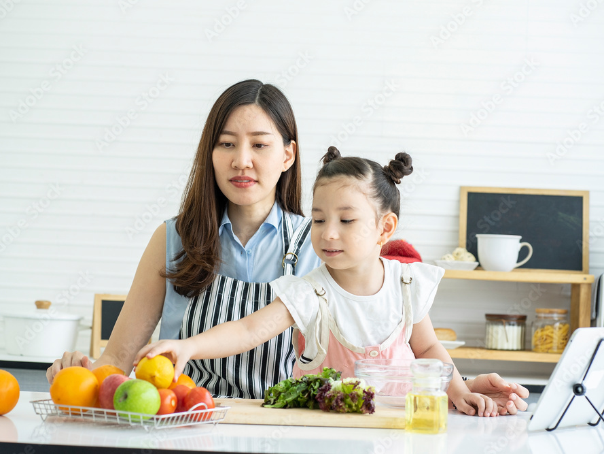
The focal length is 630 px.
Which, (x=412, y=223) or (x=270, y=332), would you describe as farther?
(x=412, y=223)

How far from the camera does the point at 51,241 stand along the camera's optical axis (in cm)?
410

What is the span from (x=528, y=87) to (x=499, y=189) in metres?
0.69

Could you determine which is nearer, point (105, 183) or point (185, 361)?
point (185, 361)

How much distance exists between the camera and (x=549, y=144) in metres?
4.00

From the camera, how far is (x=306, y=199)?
378cm

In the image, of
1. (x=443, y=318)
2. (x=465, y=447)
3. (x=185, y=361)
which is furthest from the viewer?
(x=443, y=318)

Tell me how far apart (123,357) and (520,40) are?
3.34 m

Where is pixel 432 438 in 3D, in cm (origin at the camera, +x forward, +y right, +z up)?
(109, 23, -37)

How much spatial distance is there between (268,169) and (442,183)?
244 cm

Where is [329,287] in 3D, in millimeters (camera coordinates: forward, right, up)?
(1651, 73, -159)

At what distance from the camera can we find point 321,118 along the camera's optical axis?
4061 millimetres

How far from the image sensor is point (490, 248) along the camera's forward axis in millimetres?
3672

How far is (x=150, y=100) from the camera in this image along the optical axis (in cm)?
411

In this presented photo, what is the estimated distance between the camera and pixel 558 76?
4.02m

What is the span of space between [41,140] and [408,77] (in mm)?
2426

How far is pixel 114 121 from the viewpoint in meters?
4.12

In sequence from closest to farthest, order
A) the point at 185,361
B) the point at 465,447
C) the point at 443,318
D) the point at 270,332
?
the point at 465,447, the point at 185,361, the point at 270,332, the point at 443,318

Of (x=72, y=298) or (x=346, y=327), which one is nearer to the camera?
(x=346, y=327)

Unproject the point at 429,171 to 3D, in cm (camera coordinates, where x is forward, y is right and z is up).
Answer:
(403, 82, 36)

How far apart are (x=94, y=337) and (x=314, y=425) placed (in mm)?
2806

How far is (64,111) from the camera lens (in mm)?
4130

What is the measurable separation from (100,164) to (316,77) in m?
1.52
